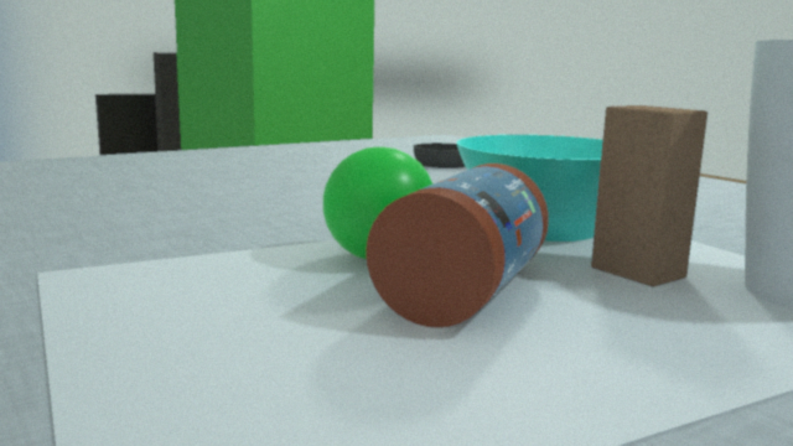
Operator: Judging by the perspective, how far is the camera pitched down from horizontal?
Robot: 14 degrees
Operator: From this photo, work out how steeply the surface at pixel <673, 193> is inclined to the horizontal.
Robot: 90 degrees
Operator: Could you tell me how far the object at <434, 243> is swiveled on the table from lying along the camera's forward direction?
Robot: 25 degrees
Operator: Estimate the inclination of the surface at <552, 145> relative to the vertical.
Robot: 23 degrees
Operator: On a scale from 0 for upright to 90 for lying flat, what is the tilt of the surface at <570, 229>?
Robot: 30 degrees
